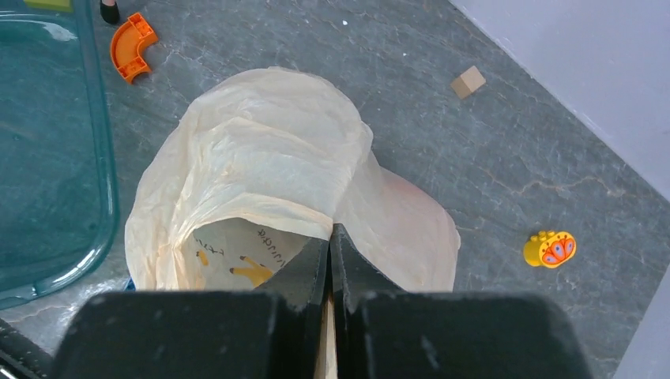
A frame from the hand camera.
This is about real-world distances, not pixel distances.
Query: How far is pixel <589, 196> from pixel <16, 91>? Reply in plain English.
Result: Roughly 79.8 cm.
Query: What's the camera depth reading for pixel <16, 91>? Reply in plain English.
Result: Looks like 40.2 cm.
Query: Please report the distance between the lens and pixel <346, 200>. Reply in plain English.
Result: About 16.2 cm from the camera.
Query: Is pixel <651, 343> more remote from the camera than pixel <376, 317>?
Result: yes
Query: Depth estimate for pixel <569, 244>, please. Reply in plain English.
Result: The camera is 47.6 cm from pixel <569, 244>.
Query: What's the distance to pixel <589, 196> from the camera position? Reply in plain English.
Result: Its depth is about 53.0 cm.
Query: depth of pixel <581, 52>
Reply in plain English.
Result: I'd estimate 46.7 cm.
